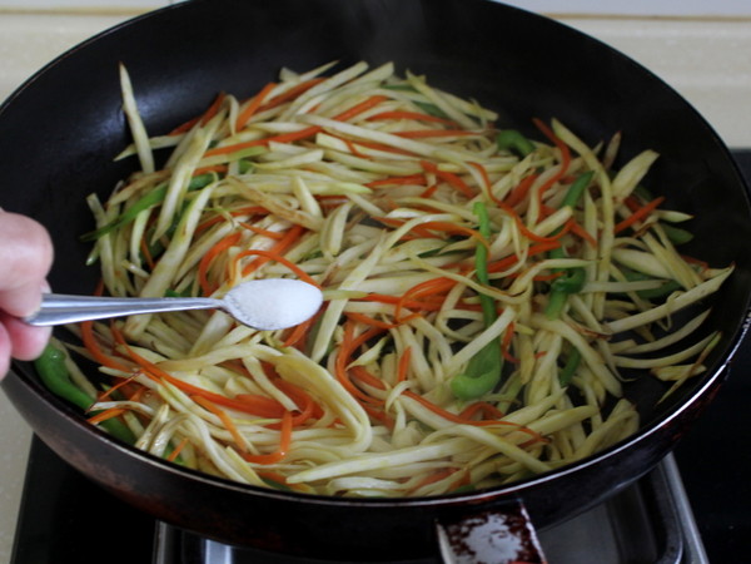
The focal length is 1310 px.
- the pale yellow vegetable strip near 169,261 vs the spoon handle near 109,306 nearer: the spoon handle
- the green pepper strip near 491,352 camera distance: 49.5 cm
- the spot at pixel 46,6 vs the stainless steel spoon near 237,303 depth delta: 19.5 cm
- camera range to the shredded carrot near 234,404: 48.1 cm
